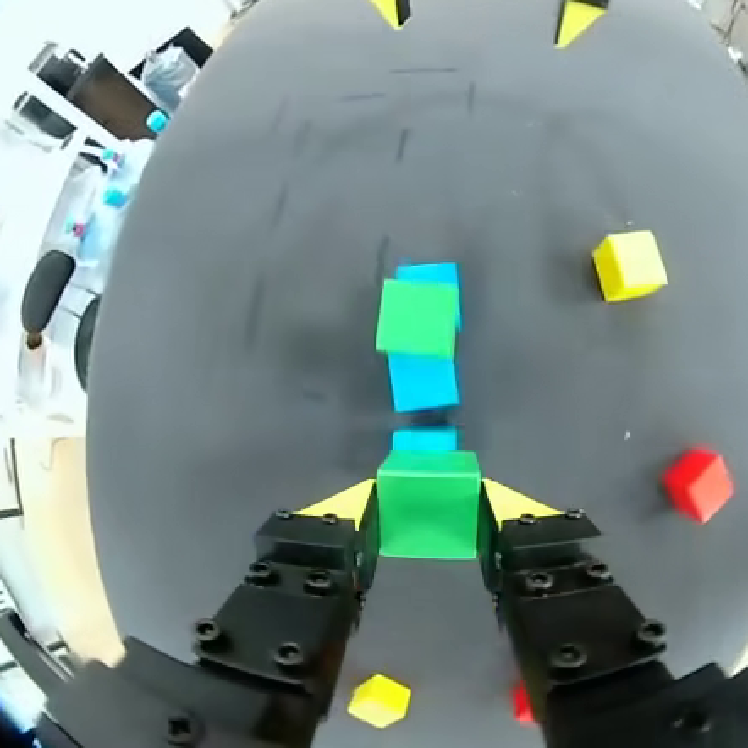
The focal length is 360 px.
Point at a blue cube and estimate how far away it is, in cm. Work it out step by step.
Position in the image: (423, 379)
Edges: (392, 384), (456, 376)
Apparent size = √((456 - 392)² + (384 - 376)²) = 64 px
True size ≈ 3.1 cm
Distance = focal length · true size / apparent size = 360 · 3.1 / 64 = 17.4 cm
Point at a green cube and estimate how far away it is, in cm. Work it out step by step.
Position in the image: (417, 320)
Edges: (379, 315), (455, 321)
Apparent size = √((455 - 379)² + (321 - 315)²) = 76 px
True size ≈ 3.2 cm
Distance = focal length · true size / apparent size = 360 · 3.2 / 76 = 15.2 cm
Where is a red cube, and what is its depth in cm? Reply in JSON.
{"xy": [699, 484], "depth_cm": 14.4}
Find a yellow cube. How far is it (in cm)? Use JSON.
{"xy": [627, 258], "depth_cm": 16.5}
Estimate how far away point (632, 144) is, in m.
0.204
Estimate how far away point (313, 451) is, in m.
0.202
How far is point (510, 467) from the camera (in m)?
0.188
